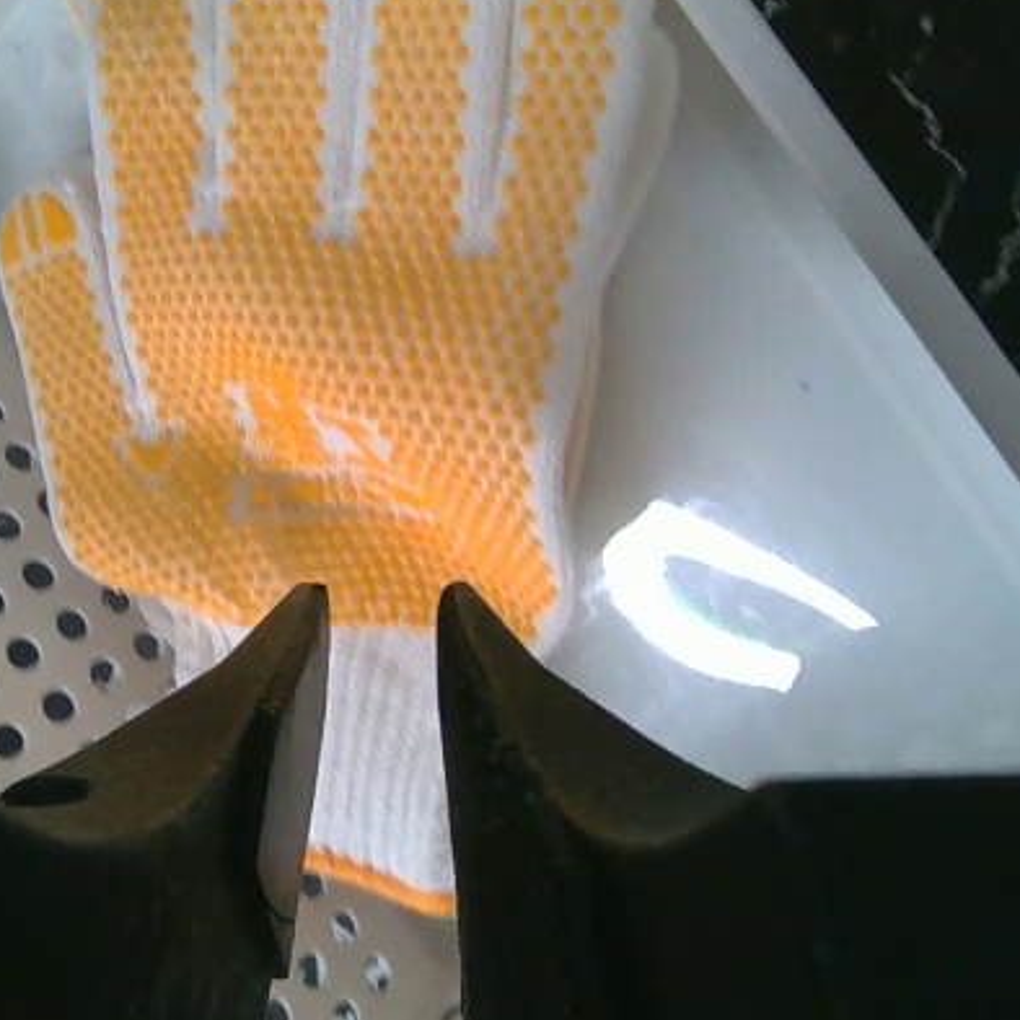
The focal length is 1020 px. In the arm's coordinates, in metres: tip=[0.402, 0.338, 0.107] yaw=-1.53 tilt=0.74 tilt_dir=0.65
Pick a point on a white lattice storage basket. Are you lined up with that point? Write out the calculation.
White lattice storage basket: pixel (809, 410)
Going straight down, the gripper lands at: (500, 517)
Error right in the picture ≈ 0.048 m
Error up in the picture ≈ 0.018 m
Picture right, in the arm's axes = (cos(yaw), sin(yaw)) = (cos(-1.53), sin(-1.53)) = (0.041, -0.999)
Picture up, in the arm's axes = (-sin(yaw), cos(yaw)) = (0.999, 0.041)
Move = error right × picture right + error up × picture up = 0.048 × (0.041, -0.999) + 0.018 × (0.999, 0.041) = (0.020, -0.047) m
New position = tip + move = (0.402, 0.338) + (0.020, -0.047) = (0.422, 0.291) m
Distance to move = √(0.020² + (-0.047)²) = 0.051 m
Lined up (within 0.02 m)? 0.051 ≥ 0.02, so no
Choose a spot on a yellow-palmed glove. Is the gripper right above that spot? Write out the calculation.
Yellow-palmed glove: pixel (384, 84)
Going straight down, the gripper lands at: (500, 517)
Error right in the picture ≈ -0.027 m
Error up in the picture ≈ 0.077 m
Picture right, in the arm's axes = (cos(yaw), sin(yaw)) = (cos(-1.53), sin(-1.53)) = (0.041, -0.999)
Picture up, in the arm's axes = (-sin(yaw), cos(yaw)) = (0.999, 0.041)
Move = error right × picture right + error up × picture up = -0.027 × (0.041, -0.999) + 0.077 × (0.999, 0.041) = (0.076, 0.030) m
New position = tip + move = (0.402, 0.338) + (0.076, 0.030) = (0.478, 0.368) m
Distance to move = √(0.076² + 0.030²) = 0.082 m
Lined up (within 0.02 m)? 0.082 ≥ 0.02, so no
